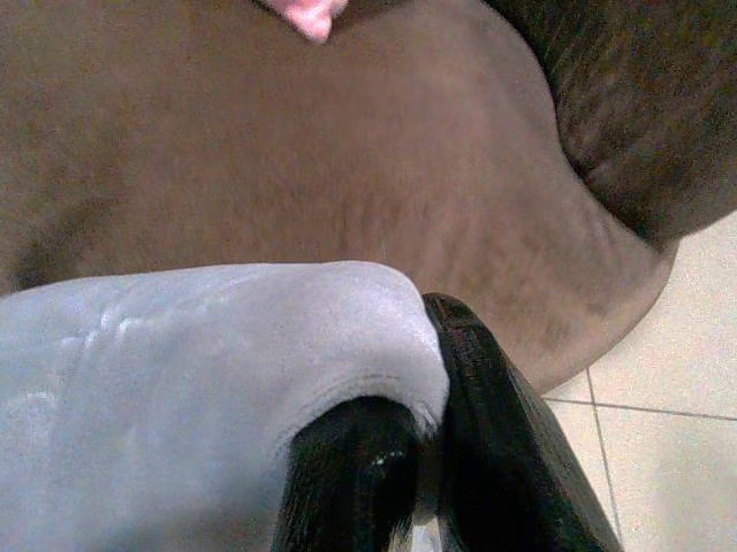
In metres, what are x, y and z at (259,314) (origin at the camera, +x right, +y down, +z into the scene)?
(-0.017, 0.007, 0.072)

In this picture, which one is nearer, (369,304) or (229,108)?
(369,304)

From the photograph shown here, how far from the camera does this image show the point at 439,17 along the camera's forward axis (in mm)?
447

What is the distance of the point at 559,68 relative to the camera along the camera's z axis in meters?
0.422

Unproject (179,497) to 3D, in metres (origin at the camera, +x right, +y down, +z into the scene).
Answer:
(-0.029, 0.035, 0.072)

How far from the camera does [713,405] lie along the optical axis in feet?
2.438

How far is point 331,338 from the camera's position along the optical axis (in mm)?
64

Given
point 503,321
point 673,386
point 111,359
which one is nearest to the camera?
point 111,359

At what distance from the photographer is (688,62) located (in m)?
0.292

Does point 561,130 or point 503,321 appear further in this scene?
point 561,130

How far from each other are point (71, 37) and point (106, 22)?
2.6 cm

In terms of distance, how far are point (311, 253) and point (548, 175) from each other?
21.1 centimetres

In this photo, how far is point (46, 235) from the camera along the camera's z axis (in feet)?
0.906

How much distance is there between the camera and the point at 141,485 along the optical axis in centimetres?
7.9

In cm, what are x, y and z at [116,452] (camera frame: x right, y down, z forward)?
(-4.6, 3.3, 8.6)

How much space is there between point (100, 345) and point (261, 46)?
0.309m

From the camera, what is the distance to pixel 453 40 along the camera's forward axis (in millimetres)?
432

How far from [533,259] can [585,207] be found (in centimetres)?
8.2

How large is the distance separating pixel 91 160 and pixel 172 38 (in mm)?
113

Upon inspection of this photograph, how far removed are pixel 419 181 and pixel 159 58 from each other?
201 mm

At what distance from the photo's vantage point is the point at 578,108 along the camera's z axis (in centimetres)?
37.9

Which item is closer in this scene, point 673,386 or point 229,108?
point 229,108

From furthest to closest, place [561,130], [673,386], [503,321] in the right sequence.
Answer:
[673,386] → [561,130] → [503,321]
